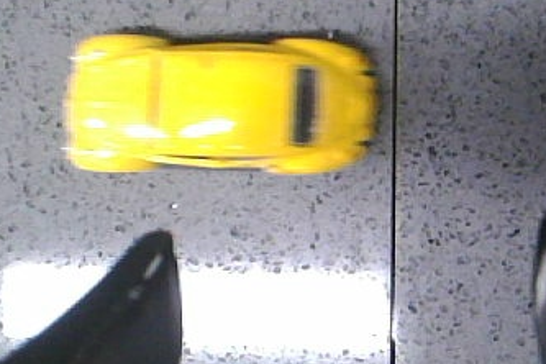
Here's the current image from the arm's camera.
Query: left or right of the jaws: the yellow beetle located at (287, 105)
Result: Left.
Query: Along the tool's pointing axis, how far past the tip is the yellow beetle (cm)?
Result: 14.6 cm.
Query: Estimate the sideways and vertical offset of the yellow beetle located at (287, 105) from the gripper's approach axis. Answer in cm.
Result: Left 2.5 cm, then down 3.6 cm.
